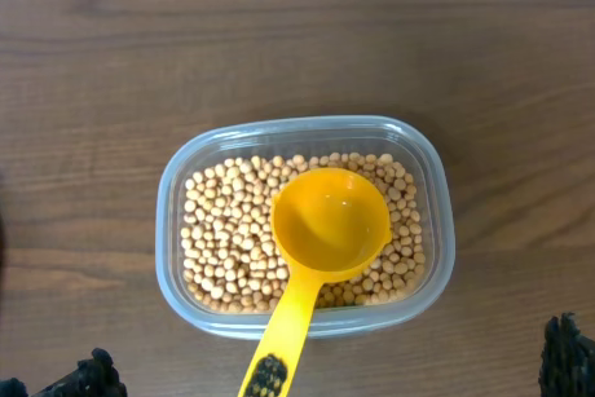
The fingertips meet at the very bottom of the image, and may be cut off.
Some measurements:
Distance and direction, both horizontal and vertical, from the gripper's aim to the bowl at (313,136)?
0.3cm to the left, 1.9cm up
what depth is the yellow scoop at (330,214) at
about 24.4cm
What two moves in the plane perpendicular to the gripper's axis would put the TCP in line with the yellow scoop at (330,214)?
0.7cm to the right, 2.1cm down
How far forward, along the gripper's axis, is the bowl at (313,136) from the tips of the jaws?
about 17.4cm
